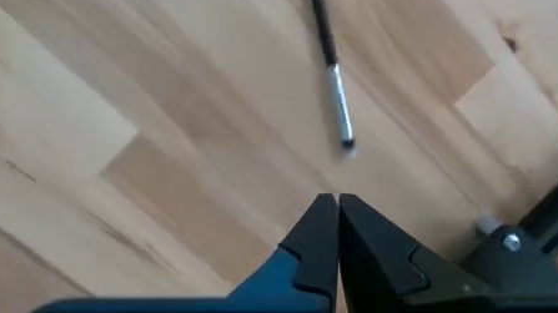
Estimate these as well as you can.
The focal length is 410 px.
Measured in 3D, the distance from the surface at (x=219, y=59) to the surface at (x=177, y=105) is 0.032 m.
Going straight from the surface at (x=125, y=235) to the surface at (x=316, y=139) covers 0.117 m.
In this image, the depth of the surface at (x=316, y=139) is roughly 0.225 m.
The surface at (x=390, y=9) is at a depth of 0.211 m.
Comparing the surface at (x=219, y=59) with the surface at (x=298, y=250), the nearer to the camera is the surface at (x=298, y=250).
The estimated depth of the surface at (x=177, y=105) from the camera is 0.213 m.
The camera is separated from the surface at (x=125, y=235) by 0.228 m.
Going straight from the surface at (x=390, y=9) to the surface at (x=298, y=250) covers 0.178 m.
